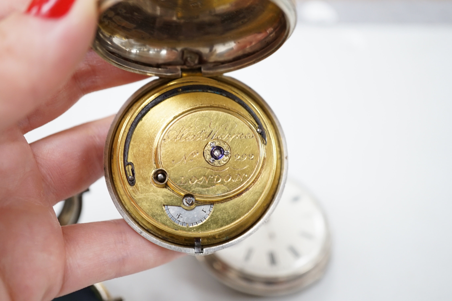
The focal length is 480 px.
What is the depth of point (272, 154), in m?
0.129
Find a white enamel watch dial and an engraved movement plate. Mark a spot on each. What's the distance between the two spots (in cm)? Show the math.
White enamel watch dial: at (278, 249), depth ~ 16.1 cm
Engraved movement plate: at (195, 160), depth ~ 12.4 cm
Offset in the image plane ~ 4.0 cm
Depth offset = 16.1 - 12.4 = 3.7 cm
Straight-line distance = sqrt(offset in the image plane**2 + depth offset**2) = sqrt(4.0**2 + 3.7**2) = 5.4 cm
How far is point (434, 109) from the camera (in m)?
0.205
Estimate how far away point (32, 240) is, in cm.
12.2
